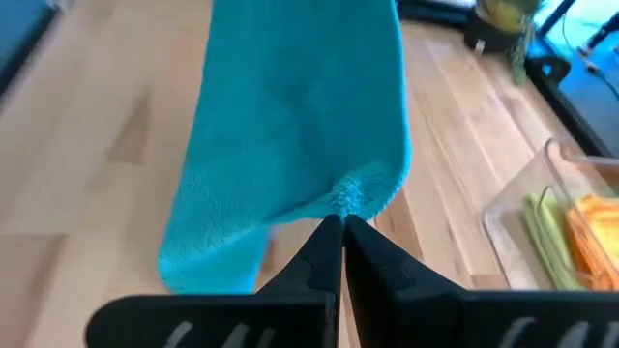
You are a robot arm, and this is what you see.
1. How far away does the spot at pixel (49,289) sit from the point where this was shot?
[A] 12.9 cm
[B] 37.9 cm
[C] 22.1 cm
[C] 22.1 cm
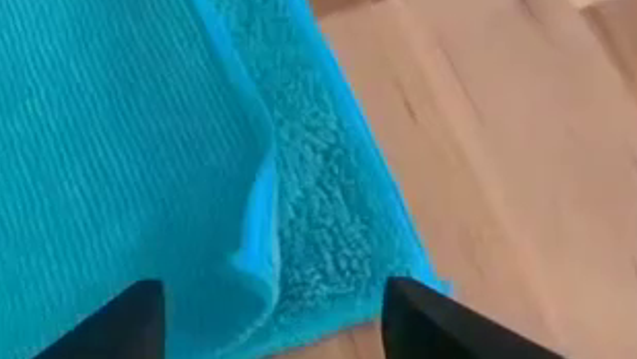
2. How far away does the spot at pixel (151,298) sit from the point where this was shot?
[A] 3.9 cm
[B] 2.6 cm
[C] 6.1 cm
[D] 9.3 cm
[D] 9.3 cm
